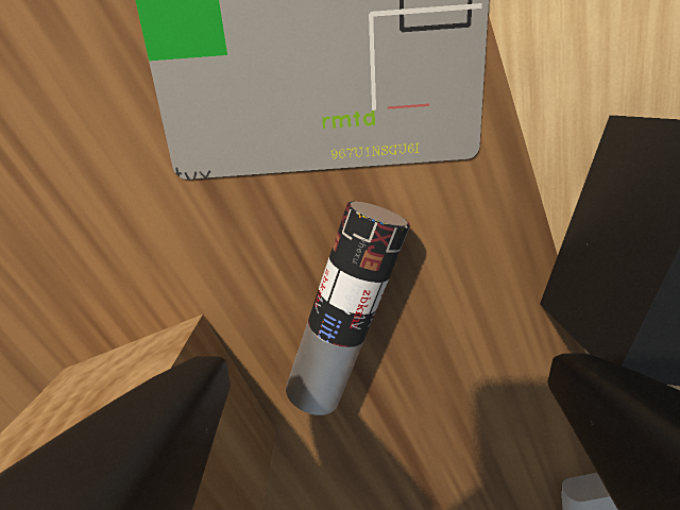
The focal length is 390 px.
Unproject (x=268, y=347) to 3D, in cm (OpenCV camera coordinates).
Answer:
(-2.4, 3.2, 13.4)

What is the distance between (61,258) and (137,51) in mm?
66

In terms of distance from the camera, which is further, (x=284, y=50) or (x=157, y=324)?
(x=157, y=324)

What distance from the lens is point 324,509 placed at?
0.164 meters

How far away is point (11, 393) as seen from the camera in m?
0.139

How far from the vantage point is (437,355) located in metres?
0.137

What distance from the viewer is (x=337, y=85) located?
103 mm

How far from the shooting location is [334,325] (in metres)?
0.111

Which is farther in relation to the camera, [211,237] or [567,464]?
[567,464]

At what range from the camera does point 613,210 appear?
0.102 m

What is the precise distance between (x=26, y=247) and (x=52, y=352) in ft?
0.125

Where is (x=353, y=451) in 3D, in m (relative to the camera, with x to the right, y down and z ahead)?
(0.005, 0.076, 0.153)

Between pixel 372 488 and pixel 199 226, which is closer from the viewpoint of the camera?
pixel 199 226

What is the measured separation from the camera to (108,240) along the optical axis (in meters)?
0.119

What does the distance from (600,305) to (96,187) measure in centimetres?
14.2

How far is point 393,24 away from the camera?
0.099m

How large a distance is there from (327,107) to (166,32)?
0.143ft
